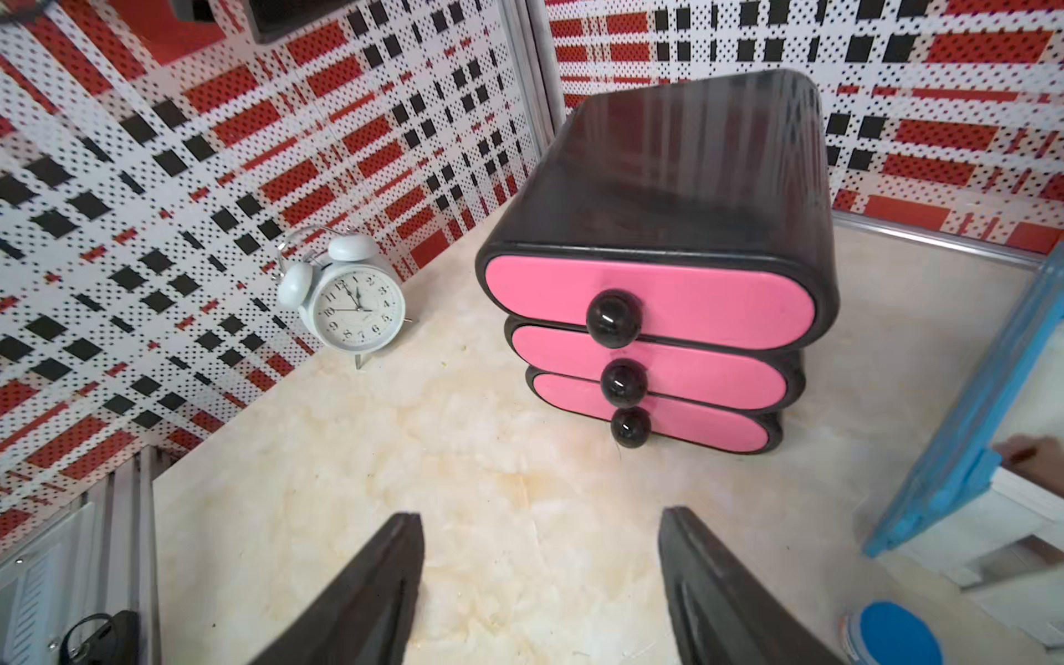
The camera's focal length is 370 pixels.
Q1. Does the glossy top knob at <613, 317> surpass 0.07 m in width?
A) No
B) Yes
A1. A

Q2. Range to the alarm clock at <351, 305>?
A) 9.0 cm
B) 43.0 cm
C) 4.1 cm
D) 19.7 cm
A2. B

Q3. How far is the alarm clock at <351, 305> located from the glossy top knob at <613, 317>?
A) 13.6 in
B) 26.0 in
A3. A

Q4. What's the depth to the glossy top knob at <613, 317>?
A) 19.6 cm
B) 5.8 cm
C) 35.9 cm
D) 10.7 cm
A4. A

